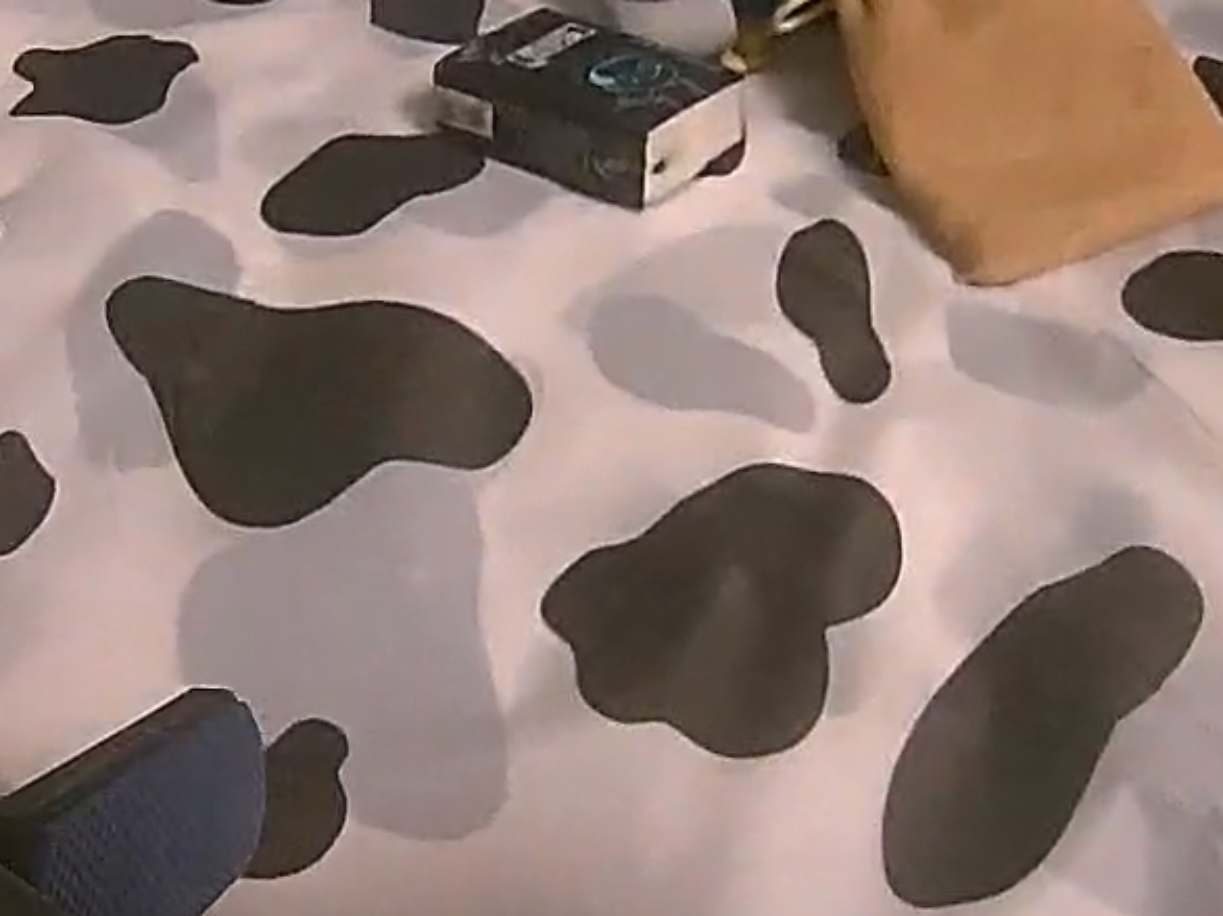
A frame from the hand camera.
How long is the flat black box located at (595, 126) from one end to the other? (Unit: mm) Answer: roughly 85 mm
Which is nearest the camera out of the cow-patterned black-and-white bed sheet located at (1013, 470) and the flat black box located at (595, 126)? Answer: the cow-patterned black-and-white bed sheet
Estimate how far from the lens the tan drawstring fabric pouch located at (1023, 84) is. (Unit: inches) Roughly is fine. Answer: roughly 16 in
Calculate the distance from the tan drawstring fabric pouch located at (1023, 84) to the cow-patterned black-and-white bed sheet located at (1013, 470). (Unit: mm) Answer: roughly 126 mm
